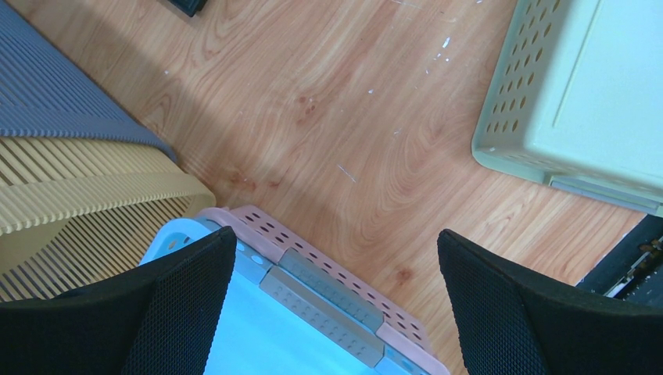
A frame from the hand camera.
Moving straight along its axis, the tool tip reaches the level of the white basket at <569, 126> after 7.0cm.
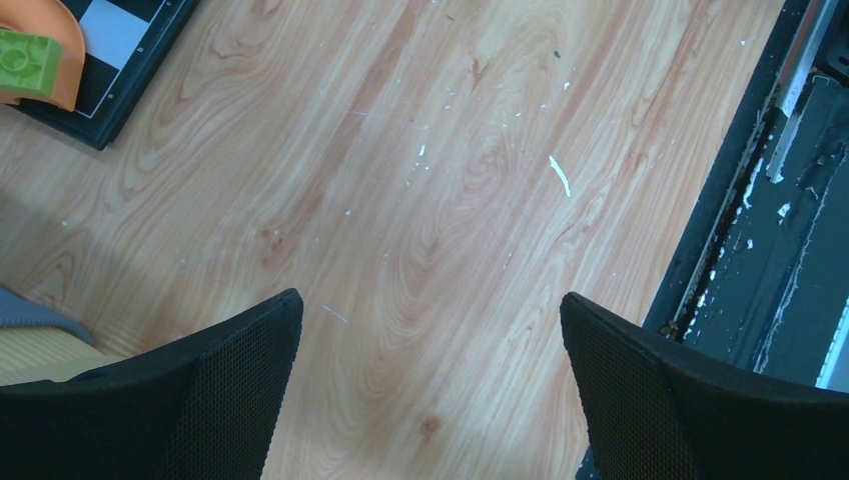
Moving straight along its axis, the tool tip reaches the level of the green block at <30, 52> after 15.1cm.
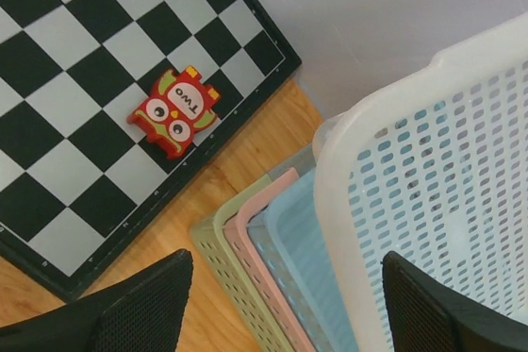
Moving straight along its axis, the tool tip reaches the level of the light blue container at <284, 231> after 7.0cm.
